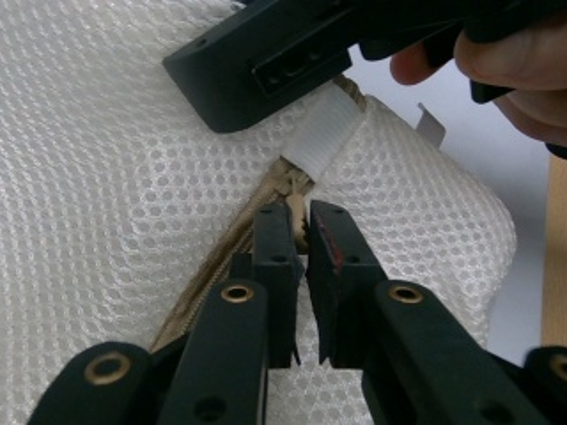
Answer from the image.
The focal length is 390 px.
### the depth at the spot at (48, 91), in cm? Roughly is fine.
12

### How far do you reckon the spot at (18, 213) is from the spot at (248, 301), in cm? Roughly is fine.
9

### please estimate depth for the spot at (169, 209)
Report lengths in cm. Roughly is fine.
13

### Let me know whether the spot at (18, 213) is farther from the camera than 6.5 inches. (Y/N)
N

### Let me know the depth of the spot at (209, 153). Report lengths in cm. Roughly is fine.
13

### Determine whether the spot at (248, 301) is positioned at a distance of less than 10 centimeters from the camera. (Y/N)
Y

